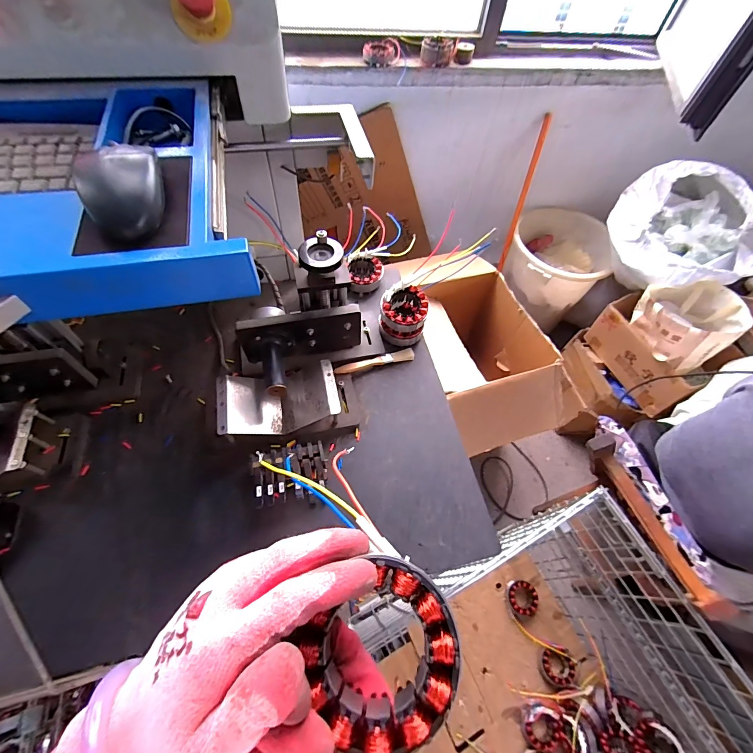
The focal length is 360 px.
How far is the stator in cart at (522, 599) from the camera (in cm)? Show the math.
Edge pixels: (522, 579), (522, 619)
Physical size across the line of sight: about 11.7 cm
Size in the image = 619 - 579 = 40 px
Distance from the camera = focal length * physical size / size in the image = 360 * 11.7 / 40 = 105.3 cm
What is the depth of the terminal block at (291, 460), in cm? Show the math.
Edge pixels: (250, 472), (328, 472)
Physical size across the line of sight: about 11.7 cm
Size in the image = 328 - 250 = 78 px
Distance from the camera = focal length * physical size / size in the image = 360 * 11.7 / 78 = 54.0 cm
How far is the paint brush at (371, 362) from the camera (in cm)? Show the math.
Edge pixels: (334, 373), (414, 353)
Physical size across the line of sight: about 15.1 cm
Size in the image = sqrt((414 - 334)^2 + (373 - 353)^2) = 82 px
Distance from the camera = focal length * physical size / size in the image = 360 * 15.1 / 82 = 66.3 cm
